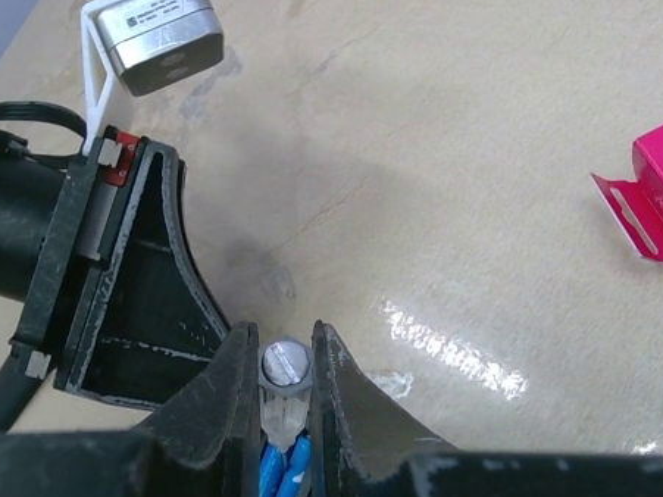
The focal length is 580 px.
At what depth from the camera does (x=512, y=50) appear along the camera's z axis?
0.904ft

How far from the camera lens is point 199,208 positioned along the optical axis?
339mm

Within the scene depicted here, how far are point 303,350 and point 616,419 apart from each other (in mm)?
128

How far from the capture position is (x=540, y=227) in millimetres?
235

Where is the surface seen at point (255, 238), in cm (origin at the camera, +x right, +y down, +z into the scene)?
(-4.1, -0.5, 30.7)

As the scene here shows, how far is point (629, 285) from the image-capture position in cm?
21.0

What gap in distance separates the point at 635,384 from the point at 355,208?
0.141 metres

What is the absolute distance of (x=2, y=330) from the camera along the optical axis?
15.34 inches

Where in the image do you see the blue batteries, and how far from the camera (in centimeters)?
[287,481], 22.9 centimeters

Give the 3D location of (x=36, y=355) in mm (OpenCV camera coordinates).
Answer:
(-103, 37, 193)

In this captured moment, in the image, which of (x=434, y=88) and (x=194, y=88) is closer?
(x=434, y=88)

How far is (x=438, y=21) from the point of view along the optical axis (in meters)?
0.306

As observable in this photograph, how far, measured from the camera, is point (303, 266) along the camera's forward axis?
283 millimetres

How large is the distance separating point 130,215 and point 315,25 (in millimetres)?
200

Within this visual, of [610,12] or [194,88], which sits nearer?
[610,12]

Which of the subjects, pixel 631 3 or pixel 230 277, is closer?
pixel 631 3

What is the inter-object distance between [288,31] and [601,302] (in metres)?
0.248

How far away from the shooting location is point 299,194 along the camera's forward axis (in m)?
0.304
